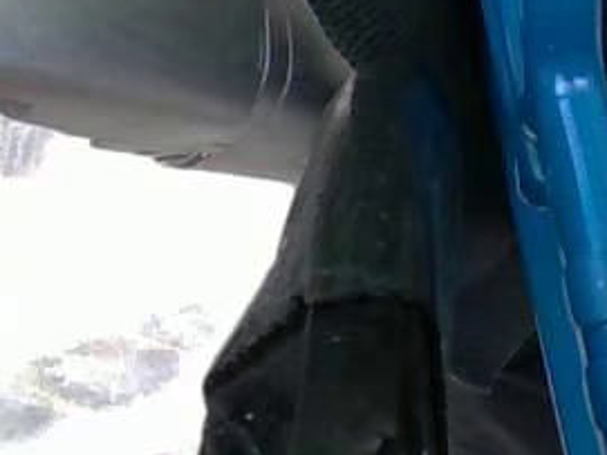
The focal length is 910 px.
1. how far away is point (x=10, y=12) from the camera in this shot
27.0 cm
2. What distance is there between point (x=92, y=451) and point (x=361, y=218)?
93.2 cm
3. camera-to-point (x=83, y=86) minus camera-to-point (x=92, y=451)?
-66.0 cm
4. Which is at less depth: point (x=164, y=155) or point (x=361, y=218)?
point (x=361, y=218)
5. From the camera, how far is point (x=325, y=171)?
7.5 cm
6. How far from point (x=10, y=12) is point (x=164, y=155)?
8.5 cm
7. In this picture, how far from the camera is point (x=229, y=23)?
31.3 cm
